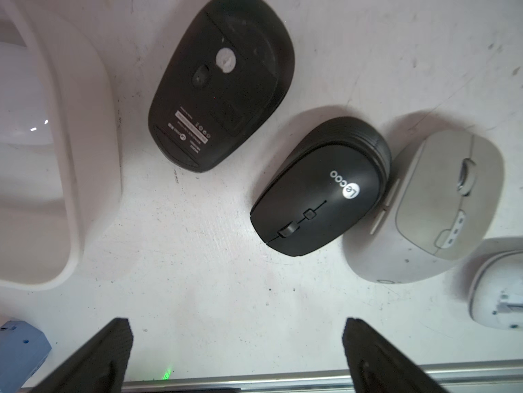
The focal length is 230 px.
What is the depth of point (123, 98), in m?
0.162
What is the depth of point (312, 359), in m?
0.226
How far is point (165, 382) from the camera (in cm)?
27.0
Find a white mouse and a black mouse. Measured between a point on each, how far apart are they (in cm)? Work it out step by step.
White mouse: pixel (427, 226), depth ≈ 12.9 cm
Black mouse: pixel (328, 183), depth ≈ 13.6 cm
Gap across the image ≈ 5.7 cm
Depth gap = 13.6 - 12.9 = 0.7 cm
Total distance = sqrt(gap across the image^2 + depth gap^2) = sqrt(5.7^2 + 0.7^2) = 5.7 cm
